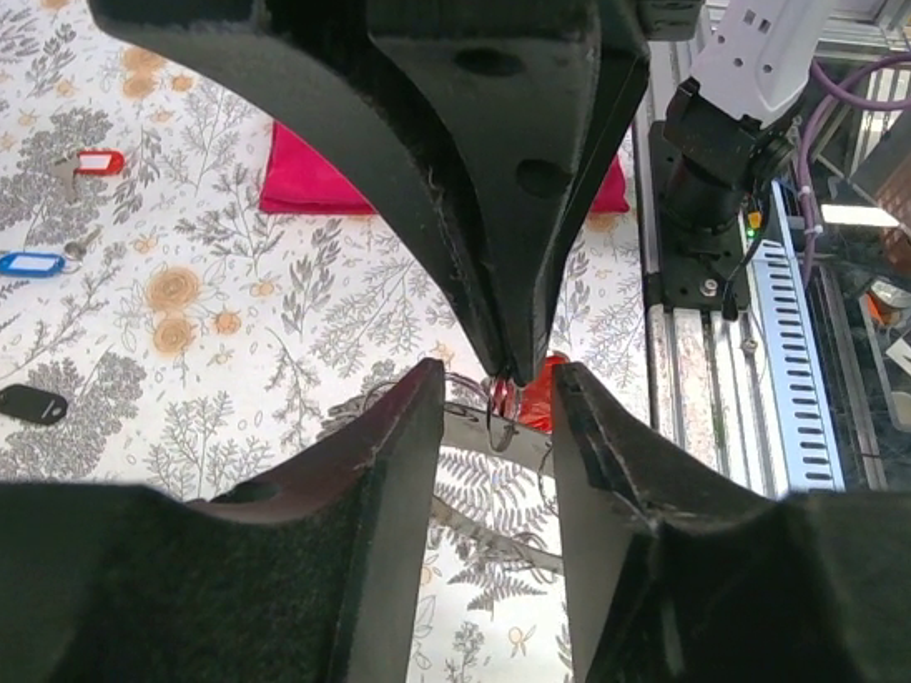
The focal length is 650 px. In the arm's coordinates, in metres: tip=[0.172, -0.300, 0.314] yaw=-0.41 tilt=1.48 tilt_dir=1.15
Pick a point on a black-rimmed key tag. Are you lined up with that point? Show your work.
Black-rimmed key tag: at (19, 401)
Where the gripper would land if lowered vertically: (493, 373)
Offset right in the image ~ -0.315 m
Offset up in the image ~ 0.118 m, after correcting for the viewing angle (in raw pixels, the point is below the landing spot)
Image right, in the arm's axes = (cos(yaw), sin(yaw)) = (cos(-0.41), sin(-0.41)) = (0.917, -0.399)
Image up, in the arm's axes = (-sin(yaw), cos(yaw)) = (0.399, 0.917)
Move = offset right * image right + offset up * image up = -0.315 * (0.917, -0.399) + 0.118 * (0.399, 0.917) = (-0.242, 0.234) m
Goal = tip + move = (0.172, -0.300) + (-0.242, 0.234) = (-0.070, -0.066) m
Distance to move = sqrt((-0.242)**2 + 0.234**2) = 0.337 m
Lined up (within 0.02 m)? 0.337 >= 0.02, so no
